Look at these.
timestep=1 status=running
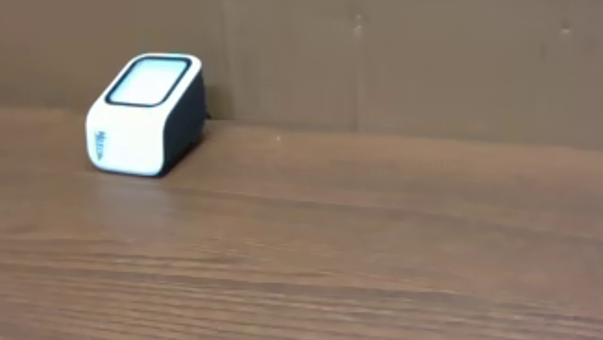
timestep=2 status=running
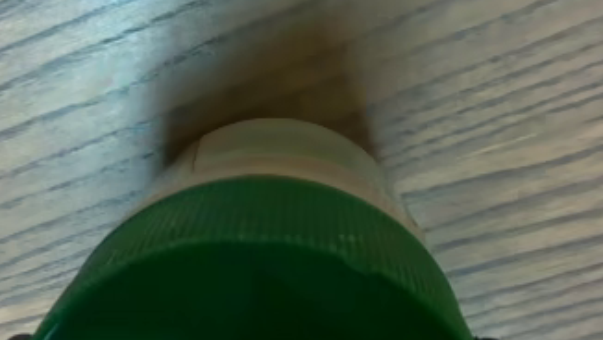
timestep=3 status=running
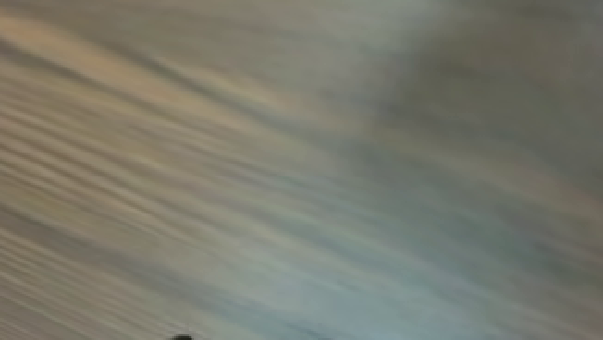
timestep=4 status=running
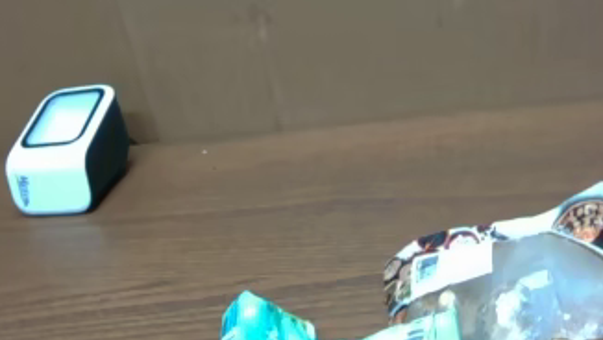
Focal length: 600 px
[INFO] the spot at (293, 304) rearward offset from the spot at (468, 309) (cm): 8.3
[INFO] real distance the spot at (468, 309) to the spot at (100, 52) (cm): 50.7
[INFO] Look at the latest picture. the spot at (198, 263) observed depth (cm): 46.0
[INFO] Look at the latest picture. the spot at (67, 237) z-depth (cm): 53.3
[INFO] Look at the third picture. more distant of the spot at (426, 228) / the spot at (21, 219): spot at (21, 219)
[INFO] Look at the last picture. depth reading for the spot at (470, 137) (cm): 56.6
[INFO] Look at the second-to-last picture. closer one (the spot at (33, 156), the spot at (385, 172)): spot at (385, 172)
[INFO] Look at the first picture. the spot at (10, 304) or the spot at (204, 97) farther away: spot at (204, 97)
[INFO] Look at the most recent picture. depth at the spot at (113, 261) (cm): 48.4
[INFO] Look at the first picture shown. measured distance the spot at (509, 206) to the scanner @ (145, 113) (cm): 33.8
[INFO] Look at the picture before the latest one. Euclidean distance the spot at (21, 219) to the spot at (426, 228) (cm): 14.2
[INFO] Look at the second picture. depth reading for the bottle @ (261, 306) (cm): 7.1
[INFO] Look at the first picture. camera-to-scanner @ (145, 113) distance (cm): 56.7
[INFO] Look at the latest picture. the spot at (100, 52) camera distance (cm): 66.0
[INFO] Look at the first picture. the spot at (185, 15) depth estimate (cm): 67.2
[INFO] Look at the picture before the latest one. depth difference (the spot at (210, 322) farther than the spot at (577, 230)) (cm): 4.8
